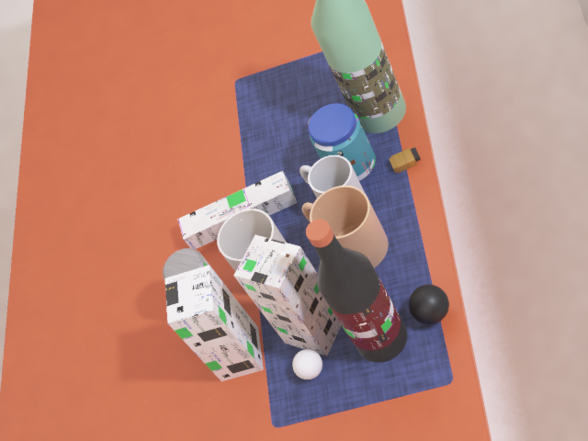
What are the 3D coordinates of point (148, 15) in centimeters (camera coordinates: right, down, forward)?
(-28.4, -40.0, 206.8)

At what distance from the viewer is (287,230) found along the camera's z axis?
167.9cm

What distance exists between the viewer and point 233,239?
5.296ft

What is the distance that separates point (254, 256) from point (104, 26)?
2.861ft

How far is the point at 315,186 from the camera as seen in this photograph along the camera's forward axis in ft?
5.35

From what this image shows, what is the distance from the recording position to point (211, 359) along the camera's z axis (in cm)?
151.3

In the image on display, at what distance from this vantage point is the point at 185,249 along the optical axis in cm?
156.8

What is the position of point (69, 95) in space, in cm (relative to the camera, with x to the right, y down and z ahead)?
(-42.8, -23.9, 201.9)

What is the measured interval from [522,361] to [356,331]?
762 mm

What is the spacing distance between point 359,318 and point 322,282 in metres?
0.08

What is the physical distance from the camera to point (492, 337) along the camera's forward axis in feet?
6.98

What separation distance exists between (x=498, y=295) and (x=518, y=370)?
0.571 feet

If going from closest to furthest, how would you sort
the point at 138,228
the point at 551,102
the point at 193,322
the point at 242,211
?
1. the point at 193,322
2. the point at 242,211
3. the point at 138,228
4. the point at 551,102

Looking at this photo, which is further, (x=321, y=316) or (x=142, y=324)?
(x=142, y=324)

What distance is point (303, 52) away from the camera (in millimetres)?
1876

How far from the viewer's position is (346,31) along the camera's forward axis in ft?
5.03

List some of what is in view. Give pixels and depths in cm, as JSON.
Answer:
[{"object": "box", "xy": [288, 294], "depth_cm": 139.4}]

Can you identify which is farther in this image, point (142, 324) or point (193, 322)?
point (142, 324)
